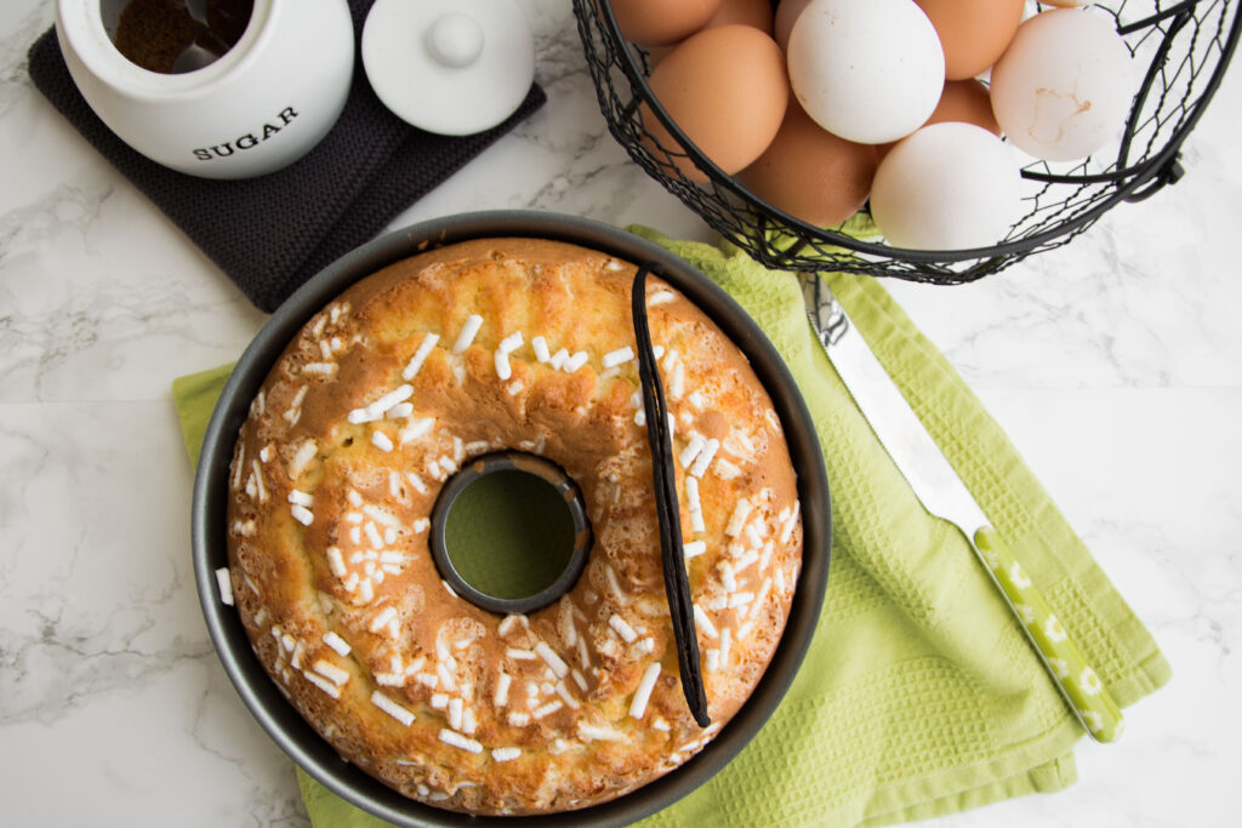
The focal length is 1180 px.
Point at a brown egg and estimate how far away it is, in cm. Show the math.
Pixel: (721, 96)
Endpoints: (676, 164), (762, 33)
Size in the image = √((762 − 676)² + (164 − 33)²) = 157 px
Actual size ≈ 5.6 cm
Depth = focal length × actual size ÷ size in the image = 1180 × 5.6 ÷ 157 = 42.1 cm
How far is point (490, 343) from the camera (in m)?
0.421
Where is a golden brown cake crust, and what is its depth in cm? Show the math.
Pixel: (382, 492)
Endpoints: (398, 263), (616, 794)
Size in the image = √((616 − 398)² + (794 − 263)²) = 574 px
Actual size ≈ 20.6 cm
Depth = focal length × actual size ÷ size in the image = 1180 × 20.6 ÷ 574 = 42.3 cm
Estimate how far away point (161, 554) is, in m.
0.499
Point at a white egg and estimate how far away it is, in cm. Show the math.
Pixel: (946, 189)
Endpoints: (871, 206), (1019, 172)
Size in the image = √((1019 − 871)² + (206 − 172)²) = 152 px
Actual size ≈ 5.3 cm
Depth = focal length × actual size ÷ size in the image = 1180 × 5.3 ÷ 152 = 41.1 cm
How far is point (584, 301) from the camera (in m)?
0.428
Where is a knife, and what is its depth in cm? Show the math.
Pixel: (955, 508)
Endpoints: (803, 277), (1116, 735)
Size in the image = √((1116 − 803)² + (735 − 277)²) = 555 px
Actual size ≈ 23.6 cm
Depth = focal length × actual size ÷ size in the image = 1180 × 23.6 ÷ 555 = 50.2 cm
